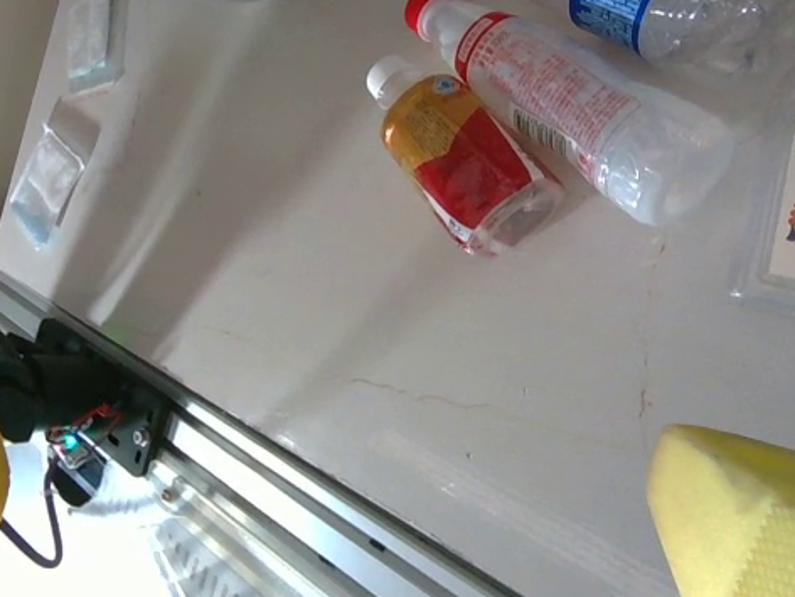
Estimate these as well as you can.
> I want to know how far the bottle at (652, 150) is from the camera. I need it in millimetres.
It's 281 millimetres away.
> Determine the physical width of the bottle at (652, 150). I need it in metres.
That'd be about 0.049 metres.
